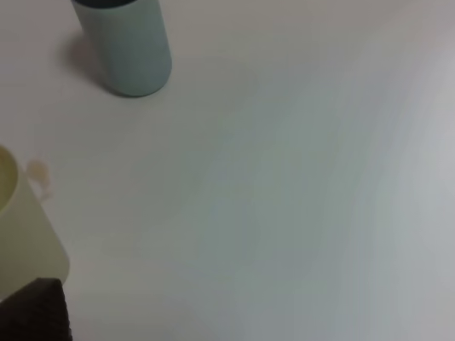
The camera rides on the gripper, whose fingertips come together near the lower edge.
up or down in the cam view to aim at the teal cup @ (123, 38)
Up.
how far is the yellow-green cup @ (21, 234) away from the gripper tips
Roughly 0.224 m.
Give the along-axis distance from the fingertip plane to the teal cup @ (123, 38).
Roughly 0.325 m.
